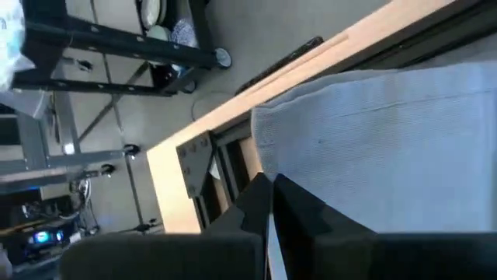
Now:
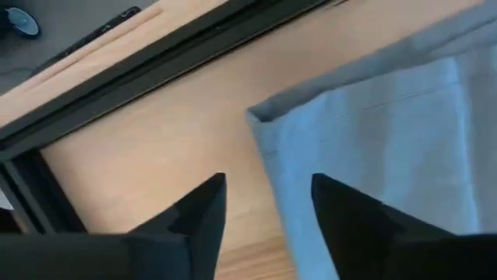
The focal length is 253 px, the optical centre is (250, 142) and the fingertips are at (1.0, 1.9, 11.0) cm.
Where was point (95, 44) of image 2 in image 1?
[290, 66]
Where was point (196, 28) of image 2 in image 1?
[377, 48]
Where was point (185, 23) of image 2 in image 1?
[368, 45]
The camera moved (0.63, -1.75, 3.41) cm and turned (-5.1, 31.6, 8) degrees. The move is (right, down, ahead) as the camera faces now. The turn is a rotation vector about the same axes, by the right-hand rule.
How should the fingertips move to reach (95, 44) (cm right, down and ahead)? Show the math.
Same point in image 1: (290, 66)
Lens distortion: small, but there's too little parallax to triangulate reliably
Depth by eye ≈ 14.7 cm
Right of the camera ≈ -9.2 cm
Down from the camera ≈ -5.8 cm
From the fingertips = (right, down, depth) − fingertips = (-9.2, -5.8, 14.7) − (1.0, 1.9, 11.0) = (-10.2, -7.7, 3.7) cm
Would closing now pinch that exact spot? no
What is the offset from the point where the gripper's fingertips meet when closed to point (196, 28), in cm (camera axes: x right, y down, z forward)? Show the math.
Same point in image 1: (377, 48)
Lens distortion: small, but there's too little parallax to triangulate reliably
Depth by eye ≈ 13.3 cm
Right of the camera = (x − centre x) × depth / focal length = (196 − 250) × 13.3 / 253 = -2.8 cm
Down from the camera = (y − centre y) × depth / focal length = (28 − 142) × 13.3 / 253 = -6.0 cm
From the fingertips = (right, down, depth) − fingertips = (-2.8, -6.0, 13.3) − (1.0, 1.9, 11.0) = (-3.8, -7.9, 2.3) cm
Would closing now pinch that exact spot? no
